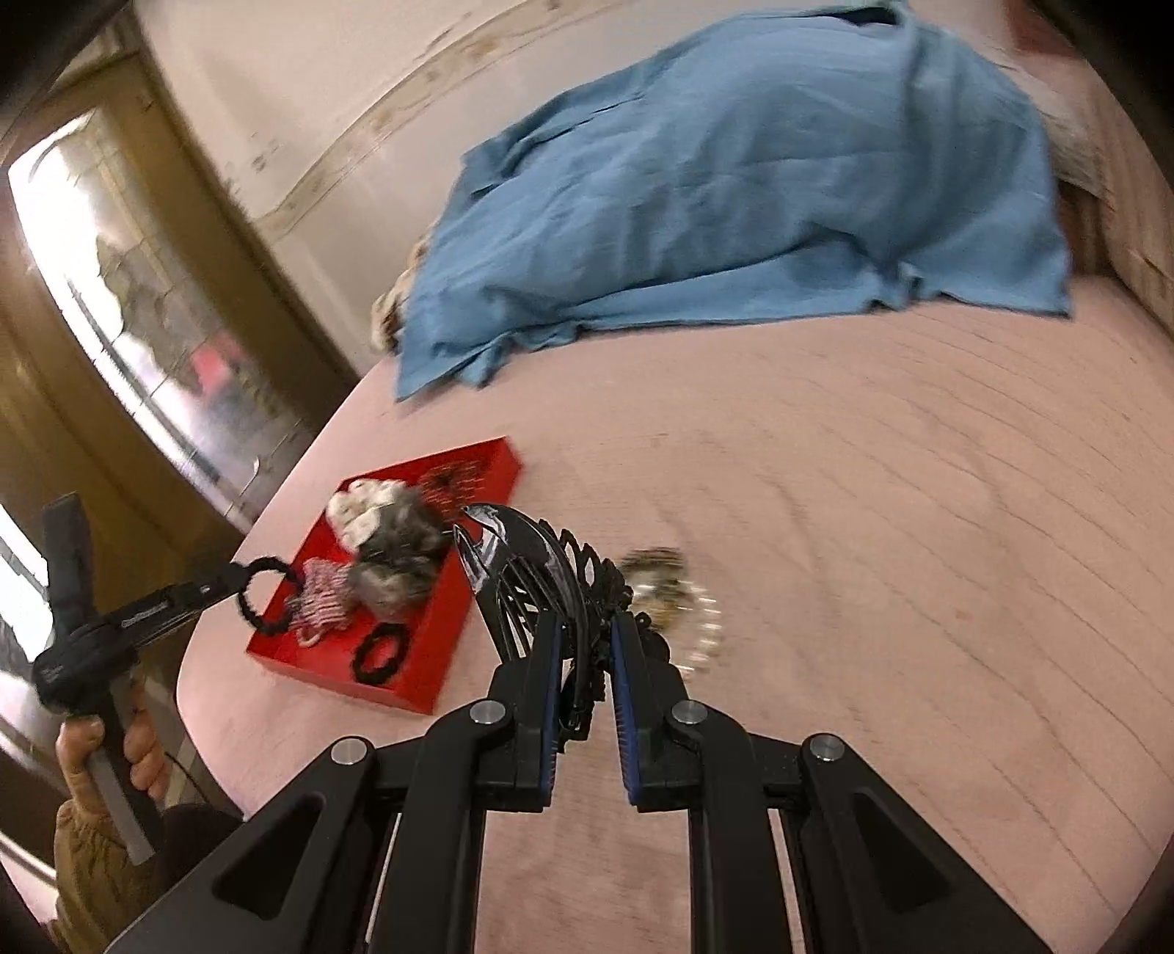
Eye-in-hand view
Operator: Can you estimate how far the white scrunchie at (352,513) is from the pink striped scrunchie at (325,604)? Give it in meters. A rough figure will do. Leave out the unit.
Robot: 0.11
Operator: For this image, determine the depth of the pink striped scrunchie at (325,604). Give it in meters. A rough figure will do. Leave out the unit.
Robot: 0.33
